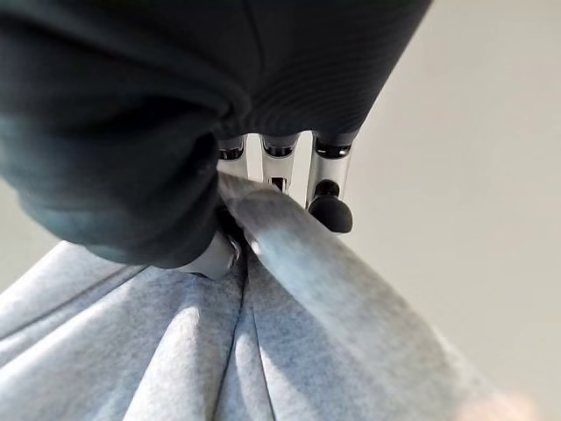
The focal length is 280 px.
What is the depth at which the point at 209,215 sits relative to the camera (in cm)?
8.2

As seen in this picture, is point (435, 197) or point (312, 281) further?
point (435, 197)

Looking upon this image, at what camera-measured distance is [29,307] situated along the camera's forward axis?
4.05 inches

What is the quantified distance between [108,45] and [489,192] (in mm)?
556

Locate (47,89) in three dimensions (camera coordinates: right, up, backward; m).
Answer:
(-0.033, 0.020, -0.042)

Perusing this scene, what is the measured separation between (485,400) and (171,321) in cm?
9.7

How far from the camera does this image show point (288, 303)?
0.10m

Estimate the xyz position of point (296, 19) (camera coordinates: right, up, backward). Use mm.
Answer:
(5, 37, -50)

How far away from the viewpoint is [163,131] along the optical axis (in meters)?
0.05

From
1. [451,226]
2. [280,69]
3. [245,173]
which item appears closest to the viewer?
[280,69]

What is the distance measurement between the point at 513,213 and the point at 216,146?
548 millimetres

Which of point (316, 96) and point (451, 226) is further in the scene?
point (451, 226)

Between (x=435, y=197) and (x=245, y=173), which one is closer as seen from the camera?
(x=245, y=173)

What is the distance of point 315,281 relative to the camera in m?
0.09

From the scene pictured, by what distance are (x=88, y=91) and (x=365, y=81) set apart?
0.214 feet

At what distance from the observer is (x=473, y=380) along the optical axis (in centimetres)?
7.9

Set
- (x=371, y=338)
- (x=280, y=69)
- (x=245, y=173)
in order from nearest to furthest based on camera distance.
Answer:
(x=280, y=69) < (x=371, y=338) < (x=245, y=173)

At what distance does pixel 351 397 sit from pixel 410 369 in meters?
0.02

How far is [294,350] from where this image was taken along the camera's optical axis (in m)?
0.09

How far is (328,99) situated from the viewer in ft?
0.27

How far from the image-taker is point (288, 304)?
0.10 meters

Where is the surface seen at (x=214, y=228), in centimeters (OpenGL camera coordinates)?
(-1.7, -0.1, -8.9)

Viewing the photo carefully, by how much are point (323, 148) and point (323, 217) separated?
0.03 m
